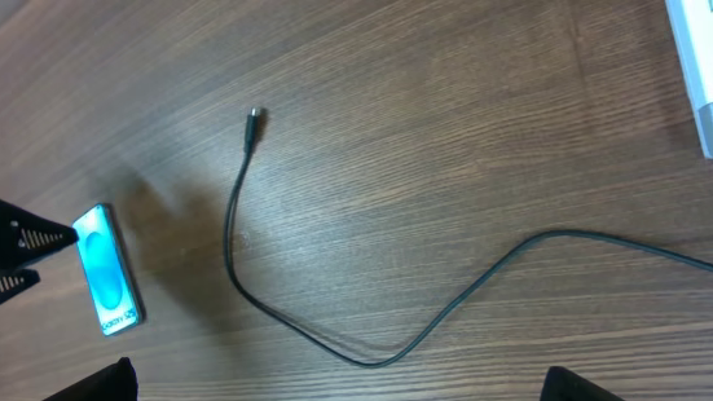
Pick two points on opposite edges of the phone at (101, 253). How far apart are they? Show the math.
Real size ≈ 14.2 cm
Opposite edges: (89, 211), (124, 329)
Size in pixels = √((124 - 89)² + (329 - 211)²) = 123 px
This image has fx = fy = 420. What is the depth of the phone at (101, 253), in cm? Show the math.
Distance from the camera = focal length · real size / size in pixels = 420 · 14.2 / 123 = 48.5 cm
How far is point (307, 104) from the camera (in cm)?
36.0
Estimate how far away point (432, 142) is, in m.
0.31
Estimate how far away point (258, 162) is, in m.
0.39
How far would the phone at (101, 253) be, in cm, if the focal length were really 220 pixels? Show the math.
Distance from the camera = focal length · real size / size in pixels = 220 · 14.2 / 123 = 25.4 cm
